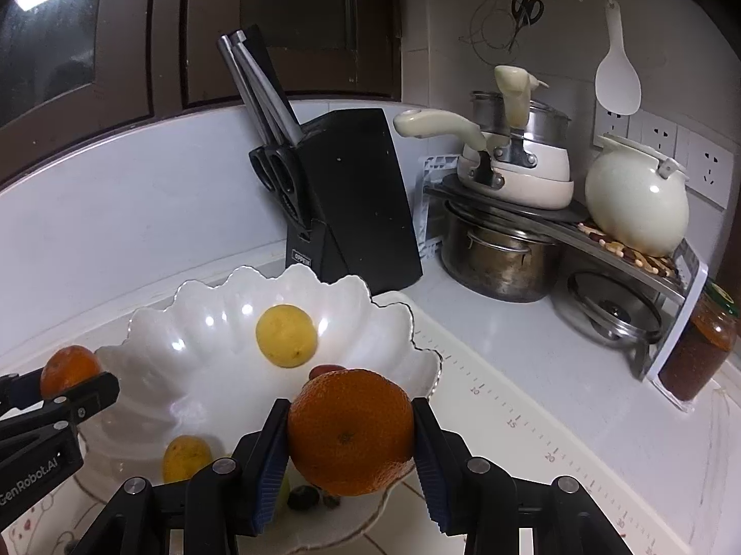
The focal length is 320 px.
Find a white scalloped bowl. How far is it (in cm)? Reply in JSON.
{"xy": [191, 369], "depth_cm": 28.4}
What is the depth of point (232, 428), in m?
0.240
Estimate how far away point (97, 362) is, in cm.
14.0
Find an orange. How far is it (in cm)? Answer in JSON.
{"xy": [349, 424], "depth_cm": 9.8}
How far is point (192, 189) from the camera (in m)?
0.308
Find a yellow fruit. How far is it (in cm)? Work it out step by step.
Location: (284, 330)
Edges: (272, 306), (301, 364)
Apparent size = √((301 − 272)² + (364 − 306)²) = 65 px
Physical size ≈ 5.8 cm
Distance = focal length × physical size ÷ apparent size = 320 × 5.8 ÷ 65 = 28.6 cm
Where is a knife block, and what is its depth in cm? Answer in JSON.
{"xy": [361, 233], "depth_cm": 32.4}
